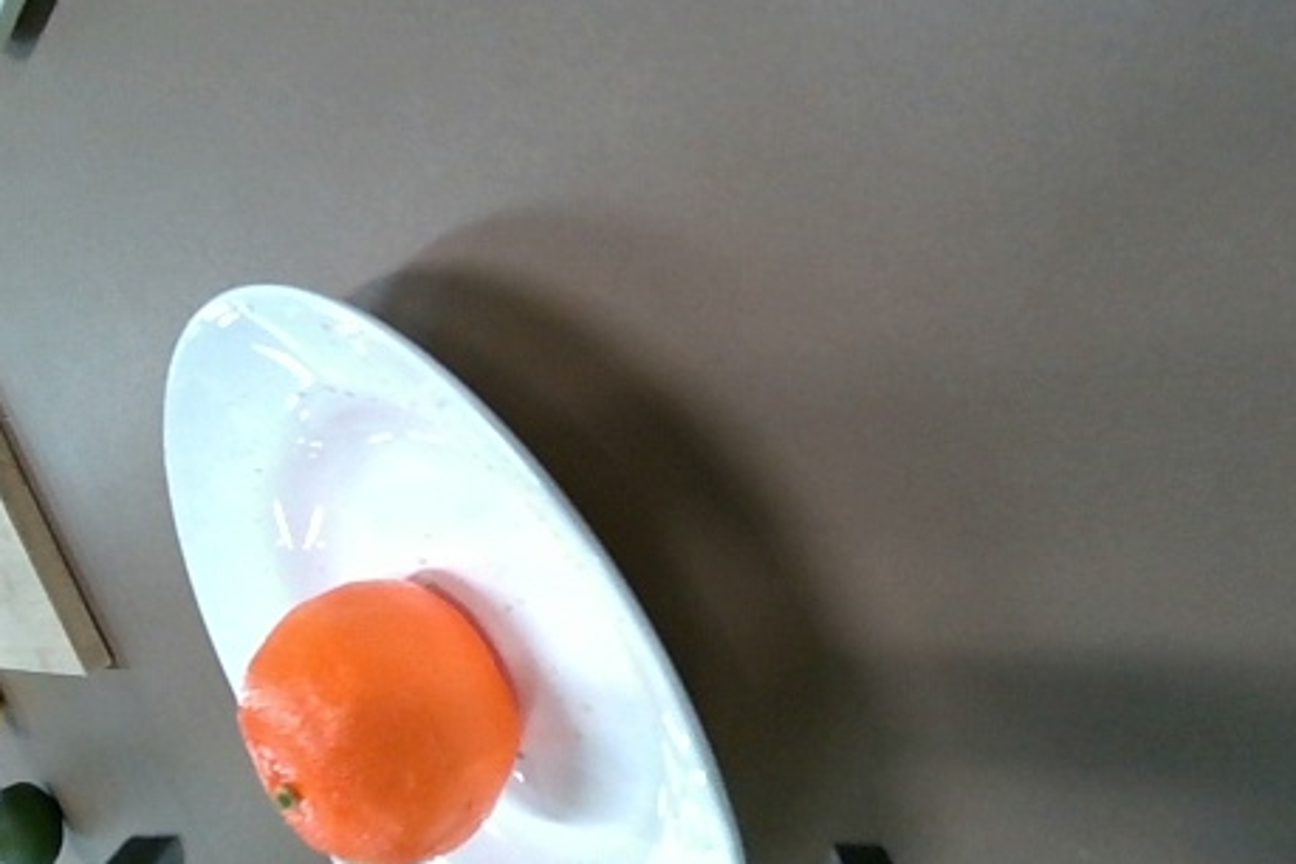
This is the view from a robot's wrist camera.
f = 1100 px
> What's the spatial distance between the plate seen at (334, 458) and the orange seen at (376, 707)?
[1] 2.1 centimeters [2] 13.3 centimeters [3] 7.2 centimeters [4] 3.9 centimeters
[3] 7.2 centimeters
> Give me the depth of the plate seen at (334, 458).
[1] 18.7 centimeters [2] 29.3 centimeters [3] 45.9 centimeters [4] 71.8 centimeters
[2] 29.3 centimeters
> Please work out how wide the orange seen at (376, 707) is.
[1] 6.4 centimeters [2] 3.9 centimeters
[1] 6.4 centimeters
